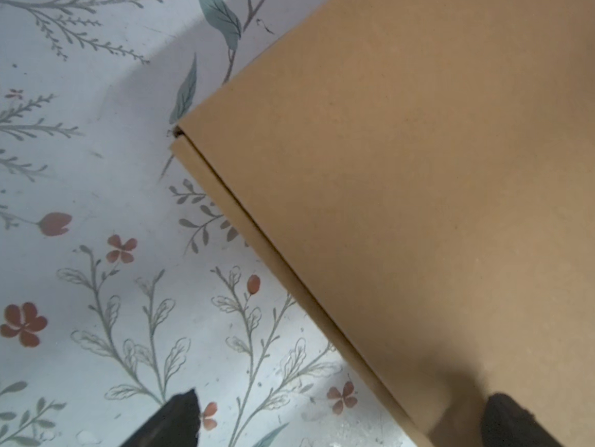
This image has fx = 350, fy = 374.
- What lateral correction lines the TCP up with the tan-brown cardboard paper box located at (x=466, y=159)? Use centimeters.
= 3.8 to the right
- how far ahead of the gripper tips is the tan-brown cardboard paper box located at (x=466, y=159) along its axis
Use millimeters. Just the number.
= 41
